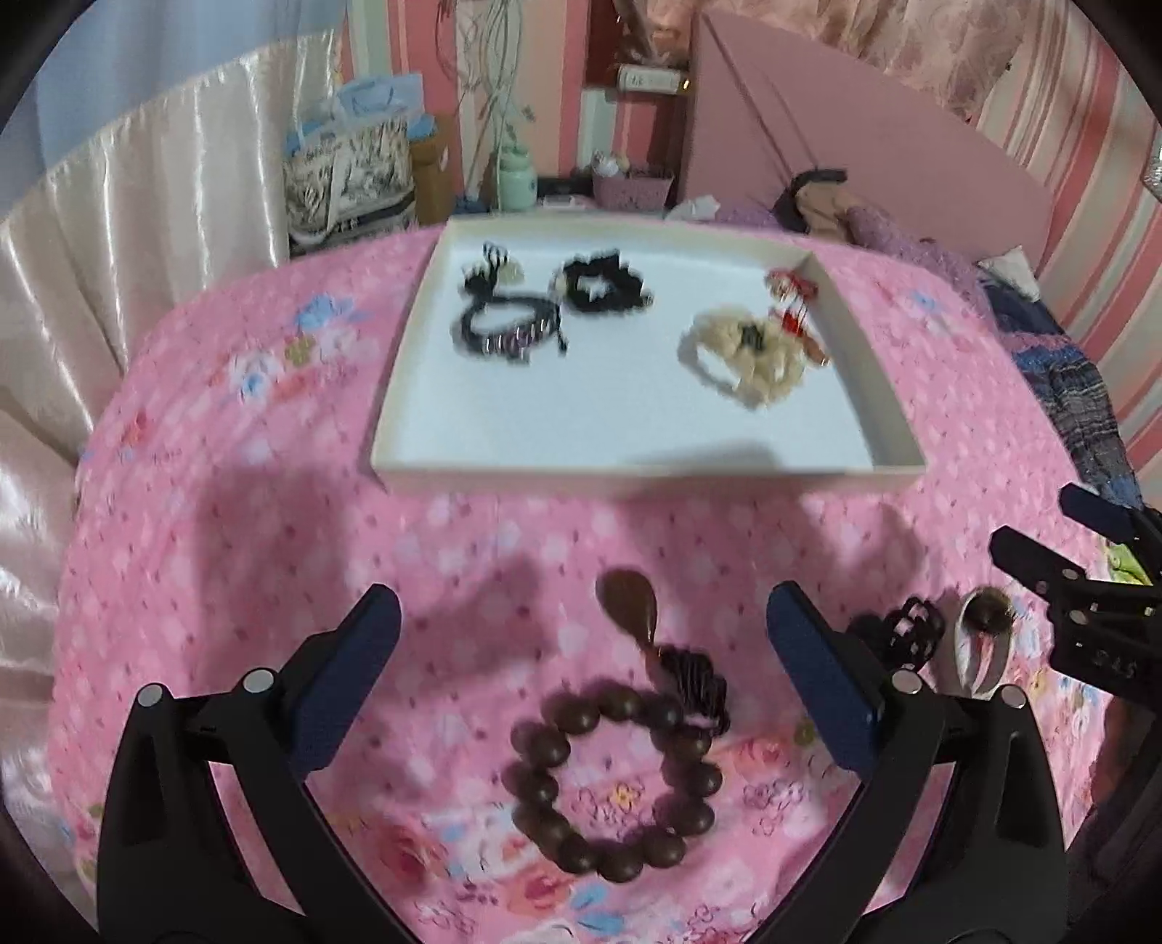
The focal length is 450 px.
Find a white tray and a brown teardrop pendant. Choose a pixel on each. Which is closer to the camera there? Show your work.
White tray: pixel (615, 417), depth ≈ 26.5 cm
Brown teardrop pendant: pixel (627, 597), depth ≈ 20.3 cm
Compare the depths: 20.3 < 26.5
Closer: brown teardrop pendant
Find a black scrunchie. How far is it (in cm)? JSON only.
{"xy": [623, 296], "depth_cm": 30.4}
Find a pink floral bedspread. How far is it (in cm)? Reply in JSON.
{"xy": [236, 519], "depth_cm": 20.4}
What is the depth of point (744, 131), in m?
0.791
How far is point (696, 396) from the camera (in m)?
0.279
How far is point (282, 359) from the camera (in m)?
0.259
